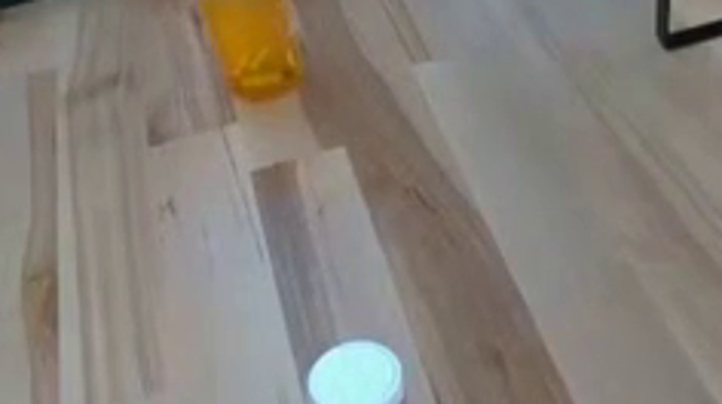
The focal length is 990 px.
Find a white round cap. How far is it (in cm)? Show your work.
Location: (353, 384)
Endpoints: (307, 384), (402, 384)
Span in pixels = 402 - 307 = 95 px
True span ~ 2.7 cm
Distance from the camera = focal length * true span / span in pixels = 990 * 2.7 / 95 = 28.1 cm
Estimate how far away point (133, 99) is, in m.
0.499
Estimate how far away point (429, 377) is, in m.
0.354
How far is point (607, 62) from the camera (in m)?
0.470
